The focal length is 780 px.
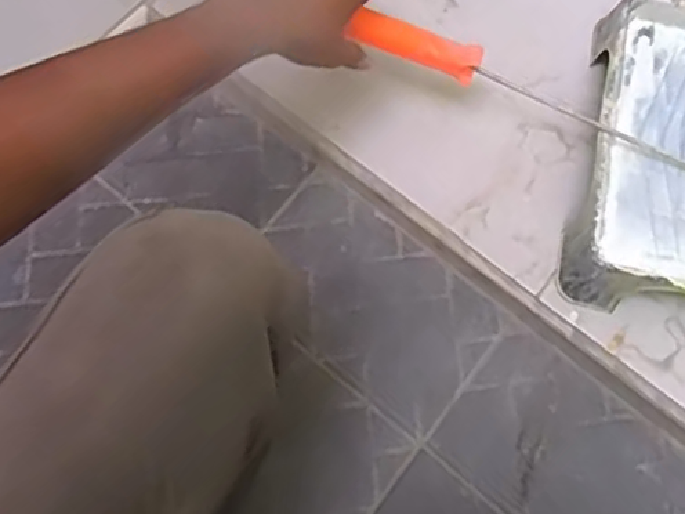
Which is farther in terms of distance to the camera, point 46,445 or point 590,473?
point 590,473

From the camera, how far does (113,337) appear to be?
403 millimetres

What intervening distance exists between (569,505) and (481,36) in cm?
45.2

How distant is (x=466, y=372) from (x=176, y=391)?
0.388 metres

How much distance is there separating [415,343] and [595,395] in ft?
0.582

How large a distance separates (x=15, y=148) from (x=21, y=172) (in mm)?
14

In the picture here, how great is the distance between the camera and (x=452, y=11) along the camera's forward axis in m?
0.776

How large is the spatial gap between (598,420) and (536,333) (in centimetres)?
9.7

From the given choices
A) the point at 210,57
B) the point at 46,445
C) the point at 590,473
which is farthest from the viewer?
the point at 590,473

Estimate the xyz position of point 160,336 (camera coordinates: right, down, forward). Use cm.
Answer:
(-8.4, 3.5, 40.8)

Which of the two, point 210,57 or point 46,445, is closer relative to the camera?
point 46,445

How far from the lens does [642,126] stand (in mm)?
674

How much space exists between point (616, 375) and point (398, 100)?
0.333 meters

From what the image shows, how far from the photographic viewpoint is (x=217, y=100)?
833mm

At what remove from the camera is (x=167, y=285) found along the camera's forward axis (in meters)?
0.406

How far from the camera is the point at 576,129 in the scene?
2.390 feet

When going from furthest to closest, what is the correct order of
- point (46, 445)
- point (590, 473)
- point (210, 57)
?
1. point (590, 473)
2. point (210, 57)
3. point (46, 445)

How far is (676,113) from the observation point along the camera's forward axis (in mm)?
677

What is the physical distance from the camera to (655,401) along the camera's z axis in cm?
67.1

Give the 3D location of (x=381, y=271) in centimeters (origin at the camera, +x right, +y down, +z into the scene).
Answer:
(4.3, 1.2, 78.0)

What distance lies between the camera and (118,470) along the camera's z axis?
419 mm

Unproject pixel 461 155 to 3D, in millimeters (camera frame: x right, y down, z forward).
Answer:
(117, -98, 738)
